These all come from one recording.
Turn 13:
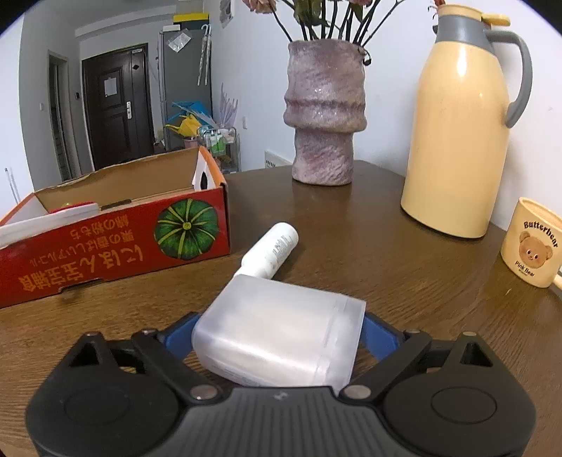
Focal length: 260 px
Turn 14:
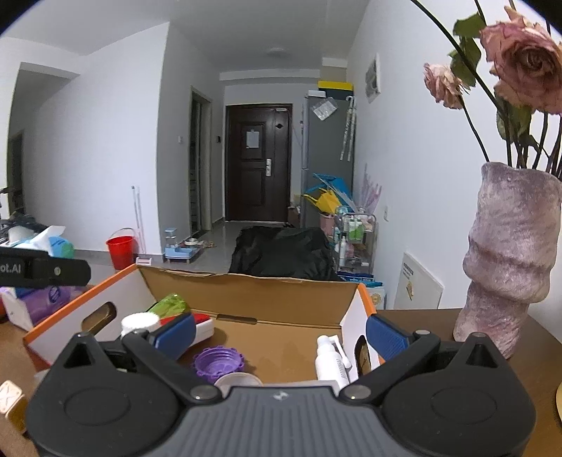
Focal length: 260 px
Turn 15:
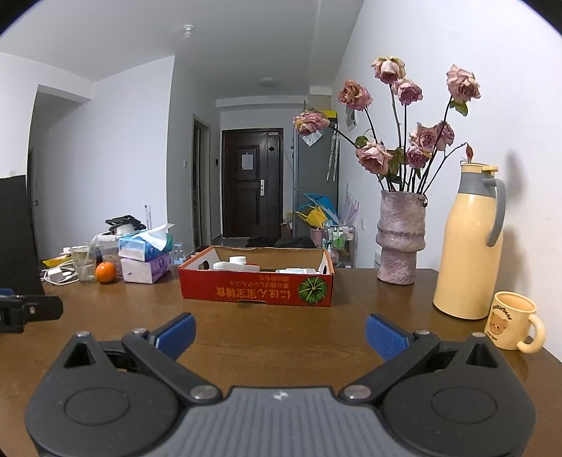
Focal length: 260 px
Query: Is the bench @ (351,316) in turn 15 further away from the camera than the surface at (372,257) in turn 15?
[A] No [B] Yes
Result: [A]
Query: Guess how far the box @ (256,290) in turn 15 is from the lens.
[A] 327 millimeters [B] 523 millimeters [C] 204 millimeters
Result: [B]
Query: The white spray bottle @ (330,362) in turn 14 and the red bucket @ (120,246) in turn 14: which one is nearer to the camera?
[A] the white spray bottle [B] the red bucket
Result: [A]
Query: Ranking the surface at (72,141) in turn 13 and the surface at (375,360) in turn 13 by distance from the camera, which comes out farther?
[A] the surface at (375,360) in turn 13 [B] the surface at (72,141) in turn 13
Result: [B]
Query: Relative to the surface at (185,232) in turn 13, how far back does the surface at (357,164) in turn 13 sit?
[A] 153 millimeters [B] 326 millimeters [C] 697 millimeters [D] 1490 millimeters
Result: [B]
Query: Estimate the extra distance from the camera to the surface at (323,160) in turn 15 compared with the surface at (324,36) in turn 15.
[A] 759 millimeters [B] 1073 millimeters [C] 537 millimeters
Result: [B]
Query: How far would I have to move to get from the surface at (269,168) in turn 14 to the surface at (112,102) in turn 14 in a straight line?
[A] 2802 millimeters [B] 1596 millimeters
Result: [A]
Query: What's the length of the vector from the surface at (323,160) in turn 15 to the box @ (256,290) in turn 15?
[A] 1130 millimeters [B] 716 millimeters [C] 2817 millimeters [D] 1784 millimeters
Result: [C]
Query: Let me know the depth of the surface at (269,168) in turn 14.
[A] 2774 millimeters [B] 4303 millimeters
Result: [B]
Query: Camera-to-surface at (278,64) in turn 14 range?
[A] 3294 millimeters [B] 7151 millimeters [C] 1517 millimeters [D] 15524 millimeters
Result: [A]
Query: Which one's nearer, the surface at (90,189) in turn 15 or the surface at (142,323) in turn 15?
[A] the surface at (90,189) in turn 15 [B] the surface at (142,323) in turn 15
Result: [B]
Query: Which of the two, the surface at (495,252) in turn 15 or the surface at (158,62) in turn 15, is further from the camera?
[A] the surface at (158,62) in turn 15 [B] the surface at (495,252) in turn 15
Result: [A]
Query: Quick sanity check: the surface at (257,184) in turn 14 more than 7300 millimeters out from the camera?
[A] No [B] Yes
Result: [A]
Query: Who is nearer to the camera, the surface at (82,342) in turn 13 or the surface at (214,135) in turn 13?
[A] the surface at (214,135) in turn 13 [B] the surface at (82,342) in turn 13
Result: [B]
